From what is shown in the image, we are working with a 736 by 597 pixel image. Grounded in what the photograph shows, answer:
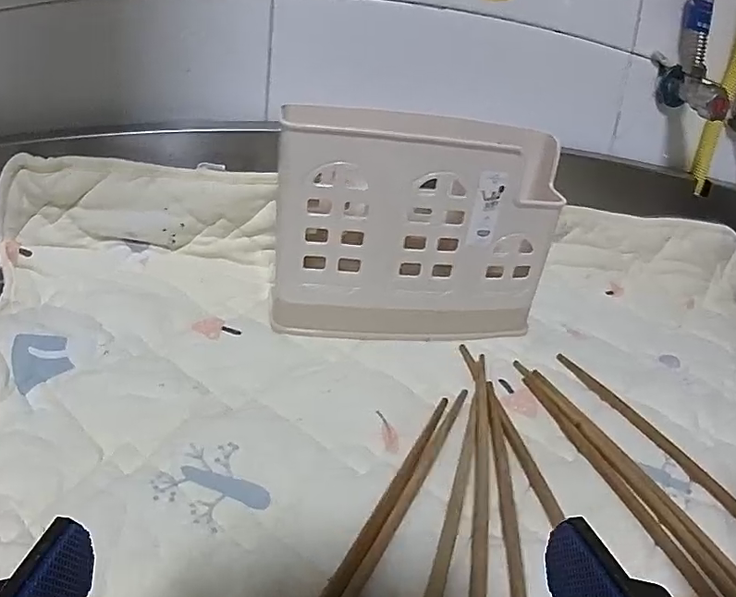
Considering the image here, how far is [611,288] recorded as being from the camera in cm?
50.7

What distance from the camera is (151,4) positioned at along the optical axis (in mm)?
364

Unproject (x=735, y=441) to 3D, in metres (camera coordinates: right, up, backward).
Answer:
(0.267, -0.093, -0.338)

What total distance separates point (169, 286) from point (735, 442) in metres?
0.43

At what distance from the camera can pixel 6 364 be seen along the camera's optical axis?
0.956 ft

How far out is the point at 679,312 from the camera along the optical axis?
498 mm

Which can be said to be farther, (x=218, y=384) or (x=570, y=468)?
(x=218, y=384)

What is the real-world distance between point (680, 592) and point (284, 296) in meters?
0.30

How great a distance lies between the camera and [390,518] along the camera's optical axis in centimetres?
25.6

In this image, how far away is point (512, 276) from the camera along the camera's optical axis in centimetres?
38.9

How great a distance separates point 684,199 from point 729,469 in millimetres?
326

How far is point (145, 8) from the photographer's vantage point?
1.196 feet

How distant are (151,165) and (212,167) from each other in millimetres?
45

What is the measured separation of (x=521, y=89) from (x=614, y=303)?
0.21 m

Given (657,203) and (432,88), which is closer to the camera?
(432,88)

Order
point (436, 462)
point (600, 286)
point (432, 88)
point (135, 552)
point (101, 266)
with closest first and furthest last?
point (135, 552) < point (436, 462) < point (101, 266) < point (432, 88) < point (600, 286)

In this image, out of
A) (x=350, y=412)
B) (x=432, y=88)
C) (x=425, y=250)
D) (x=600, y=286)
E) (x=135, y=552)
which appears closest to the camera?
(x=135, y=552)

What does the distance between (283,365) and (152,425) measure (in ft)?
0.31

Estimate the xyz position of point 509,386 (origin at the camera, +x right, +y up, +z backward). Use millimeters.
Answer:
(92, -55, -358)

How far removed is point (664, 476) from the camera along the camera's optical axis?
30.2cm

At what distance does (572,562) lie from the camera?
0.10 m

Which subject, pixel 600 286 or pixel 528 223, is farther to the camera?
pixel 600 286

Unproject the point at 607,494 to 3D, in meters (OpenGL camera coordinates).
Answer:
(0.137, -0.106, -0.286)
